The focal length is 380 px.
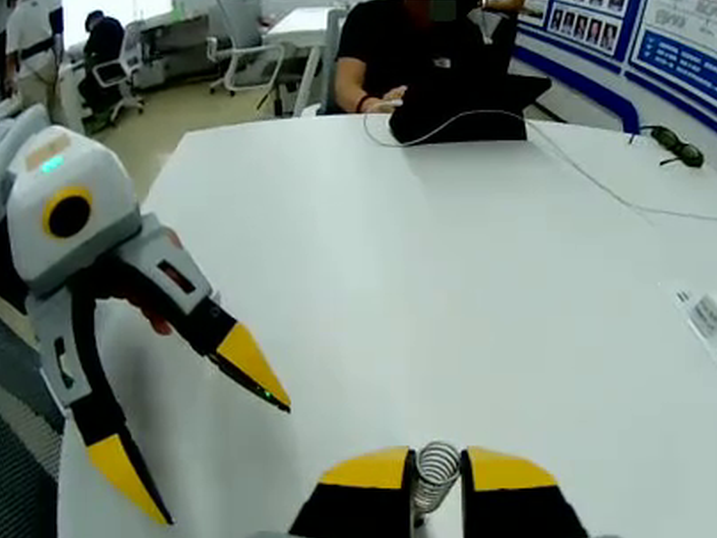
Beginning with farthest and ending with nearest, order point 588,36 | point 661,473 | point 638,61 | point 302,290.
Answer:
1. point 588,36
2. point 638,61
3. point 302,290
4. point 661,473

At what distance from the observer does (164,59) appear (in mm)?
3295

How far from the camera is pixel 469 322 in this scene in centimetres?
27.9

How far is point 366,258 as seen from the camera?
33.5 centimetres

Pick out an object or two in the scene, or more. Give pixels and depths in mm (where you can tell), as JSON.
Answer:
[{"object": "person", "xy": [433, 55], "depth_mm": 736}, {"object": "spring", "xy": [433, 460]}]

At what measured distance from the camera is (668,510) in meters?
0.144

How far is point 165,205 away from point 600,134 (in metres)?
0.803

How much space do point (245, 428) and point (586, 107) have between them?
128.29 inches

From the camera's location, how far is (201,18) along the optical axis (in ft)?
10.011

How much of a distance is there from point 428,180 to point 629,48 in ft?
8.738

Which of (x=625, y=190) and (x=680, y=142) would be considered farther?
(x=680, y=142)

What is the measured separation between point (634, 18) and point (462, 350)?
2890mm

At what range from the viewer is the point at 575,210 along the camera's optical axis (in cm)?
40.2

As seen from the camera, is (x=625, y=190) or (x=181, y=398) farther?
(x=625, y=190)

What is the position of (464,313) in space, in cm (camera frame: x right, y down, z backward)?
(8.3, 3.5, -28.6)

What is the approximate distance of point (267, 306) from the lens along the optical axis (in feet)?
0.966

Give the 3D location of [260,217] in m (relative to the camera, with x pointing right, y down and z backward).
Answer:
(-0.105, -0.053, -0.383)

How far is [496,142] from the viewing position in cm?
53.8
